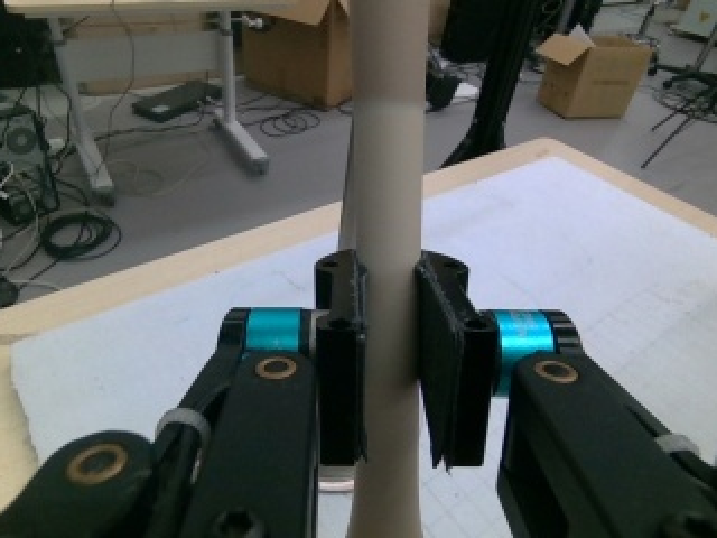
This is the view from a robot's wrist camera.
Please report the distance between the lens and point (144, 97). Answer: 2.304 m
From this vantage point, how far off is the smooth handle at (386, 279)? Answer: 0.098 m
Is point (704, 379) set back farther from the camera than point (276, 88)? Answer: No
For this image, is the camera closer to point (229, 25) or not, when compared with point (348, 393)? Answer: No
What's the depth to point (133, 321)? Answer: 0.437 m
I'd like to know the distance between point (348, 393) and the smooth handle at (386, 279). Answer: 0.028 m
